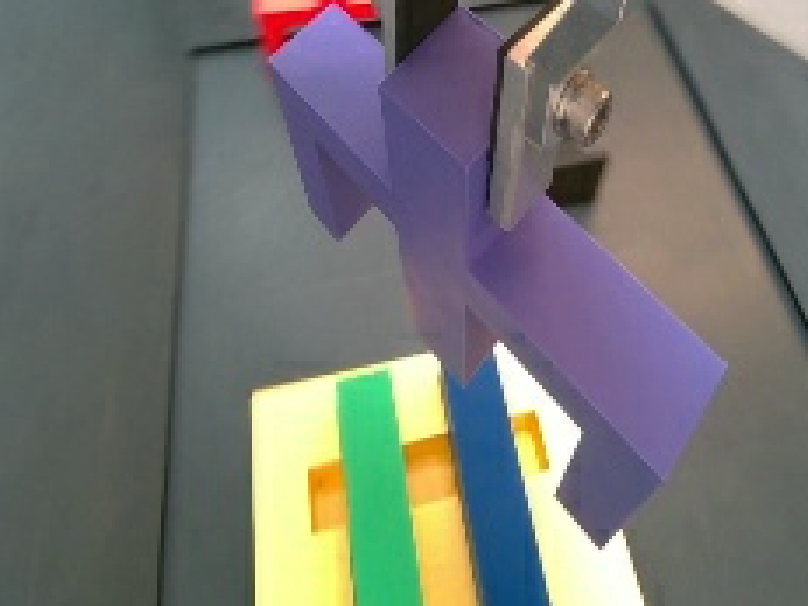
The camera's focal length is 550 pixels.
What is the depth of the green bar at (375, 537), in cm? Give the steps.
Real size ≈ 3.4 cm
Endpoints: (350, 541), (409, 533)
Apparent size = √((409 − 350)² + (541 − 533)²) = 60 px
Distance = focal length × real size / apparent size = 550 × 3.4 / 60 = 31.2 cm
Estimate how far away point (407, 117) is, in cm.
14.2
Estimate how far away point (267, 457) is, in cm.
36.4
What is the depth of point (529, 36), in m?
0.120
